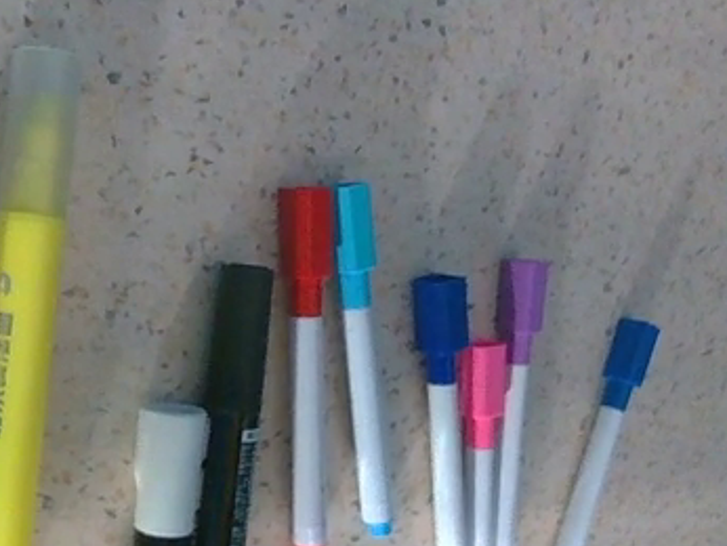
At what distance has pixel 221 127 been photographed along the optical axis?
211 millimetres

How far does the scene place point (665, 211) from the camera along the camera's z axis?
34.2 centimetres

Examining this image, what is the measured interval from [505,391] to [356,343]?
6.6 cm

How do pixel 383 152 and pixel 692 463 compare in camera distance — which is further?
pixel 692 463

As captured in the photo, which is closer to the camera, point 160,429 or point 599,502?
point 160,429

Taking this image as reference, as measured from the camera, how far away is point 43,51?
0.552 feet

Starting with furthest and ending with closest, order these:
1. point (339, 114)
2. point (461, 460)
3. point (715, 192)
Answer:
point (715, 192) > point (461, 460) > point (339, 114)

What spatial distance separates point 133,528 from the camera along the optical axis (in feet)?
0.662

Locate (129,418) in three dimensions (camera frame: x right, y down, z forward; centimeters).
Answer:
(-5.9, 3.7, 19.9)

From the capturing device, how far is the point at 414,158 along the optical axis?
0.254 m

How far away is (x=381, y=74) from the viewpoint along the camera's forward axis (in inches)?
9.59

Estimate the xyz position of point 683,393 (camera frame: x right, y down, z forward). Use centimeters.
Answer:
(13.6, 5.2, 36.3)

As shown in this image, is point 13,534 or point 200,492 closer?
point 13,534

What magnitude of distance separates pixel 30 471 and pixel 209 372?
2.02 inches

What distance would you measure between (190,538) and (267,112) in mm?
113

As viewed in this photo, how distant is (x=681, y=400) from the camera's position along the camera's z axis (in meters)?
0.363

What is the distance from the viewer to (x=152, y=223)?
200 mm

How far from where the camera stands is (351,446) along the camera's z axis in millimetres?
246

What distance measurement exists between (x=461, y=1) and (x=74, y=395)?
166 millimetres

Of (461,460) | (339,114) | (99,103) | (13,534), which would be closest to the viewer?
(13,534)

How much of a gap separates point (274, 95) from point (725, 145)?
22.9cm

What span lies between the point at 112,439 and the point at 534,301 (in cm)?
14.6

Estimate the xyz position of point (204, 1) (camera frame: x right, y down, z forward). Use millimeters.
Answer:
(-40, -68, 205)
